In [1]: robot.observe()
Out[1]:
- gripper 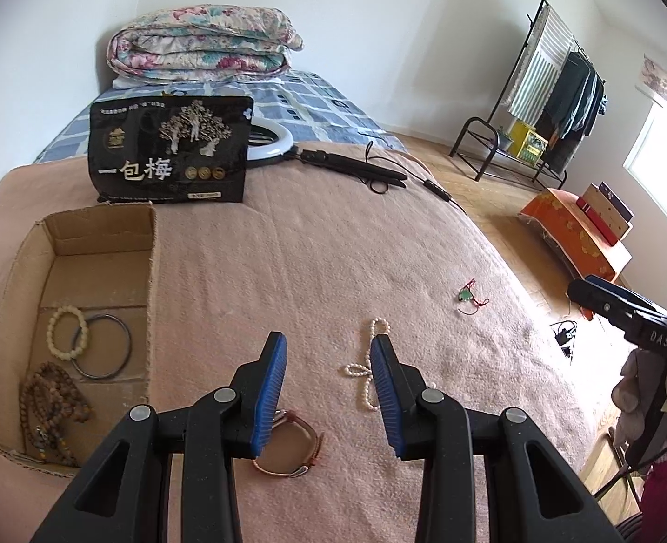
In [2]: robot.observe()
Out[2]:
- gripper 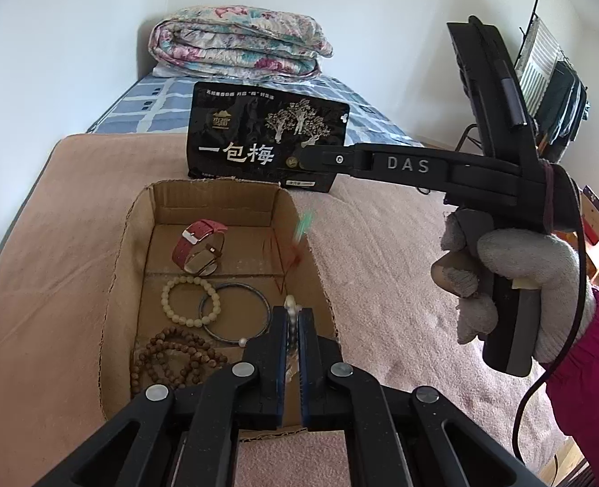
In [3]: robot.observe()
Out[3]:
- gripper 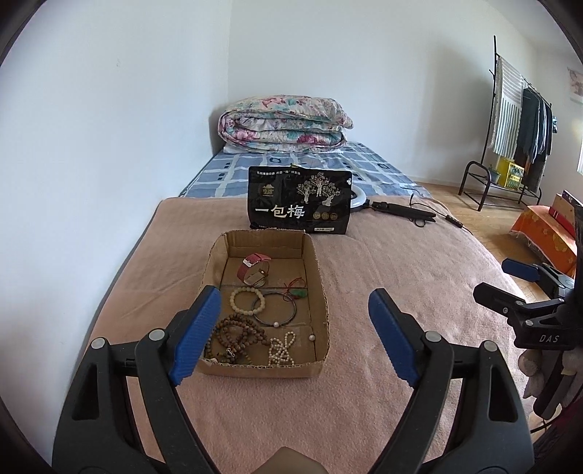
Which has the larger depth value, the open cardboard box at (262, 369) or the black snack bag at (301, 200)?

the black snack bag

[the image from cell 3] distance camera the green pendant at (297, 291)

376 mm

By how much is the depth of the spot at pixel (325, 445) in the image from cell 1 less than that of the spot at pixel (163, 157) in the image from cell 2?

206 mm

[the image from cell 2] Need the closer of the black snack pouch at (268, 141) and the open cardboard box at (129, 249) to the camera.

the open cardboard box

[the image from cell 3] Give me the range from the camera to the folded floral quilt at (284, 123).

1128 mm

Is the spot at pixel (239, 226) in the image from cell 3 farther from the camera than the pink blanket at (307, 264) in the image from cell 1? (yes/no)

yes

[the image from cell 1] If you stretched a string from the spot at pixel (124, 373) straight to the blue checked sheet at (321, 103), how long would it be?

1004 mm

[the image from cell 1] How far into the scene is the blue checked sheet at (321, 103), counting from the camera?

904 mm

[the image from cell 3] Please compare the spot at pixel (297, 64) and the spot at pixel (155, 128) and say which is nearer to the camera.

the spot at pixel (155, 128)

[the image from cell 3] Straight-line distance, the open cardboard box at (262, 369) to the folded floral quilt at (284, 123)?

1175 mm

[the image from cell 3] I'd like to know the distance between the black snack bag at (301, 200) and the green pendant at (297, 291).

219 mm

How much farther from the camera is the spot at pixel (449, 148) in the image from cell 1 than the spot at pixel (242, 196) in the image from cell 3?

1322 mm

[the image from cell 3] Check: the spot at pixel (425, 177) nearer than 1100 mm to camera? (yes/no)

no

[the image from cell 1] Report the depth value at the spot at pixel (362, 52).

1329 mm

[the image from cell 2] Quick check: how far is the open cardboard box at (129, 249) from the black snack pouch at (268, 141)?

254 mm

